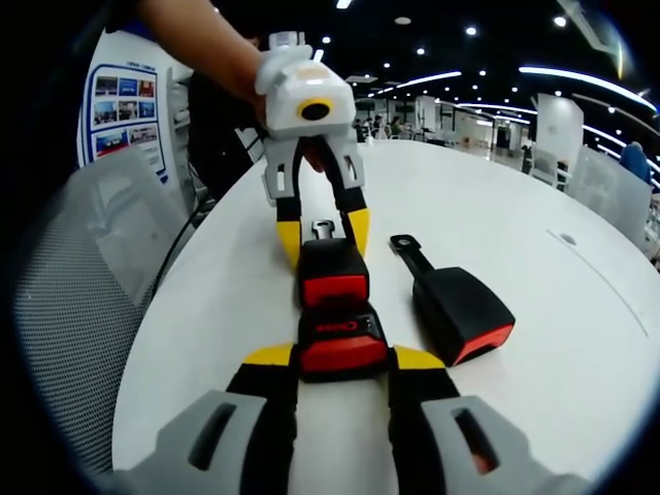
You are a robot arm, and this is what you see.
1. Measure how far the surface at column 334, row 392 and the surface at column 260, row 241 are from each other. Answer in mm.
about 198 mm
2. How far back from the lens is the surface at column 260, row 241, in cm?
about 25.4 cm
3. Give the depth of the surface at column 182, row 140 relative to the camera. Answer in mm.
about 1750 mm
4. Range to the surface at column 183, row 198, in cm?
about 185.0 cm
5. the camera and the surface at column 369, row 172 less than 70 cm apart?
yes
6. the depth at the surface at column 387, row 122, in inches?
about 204.3 in
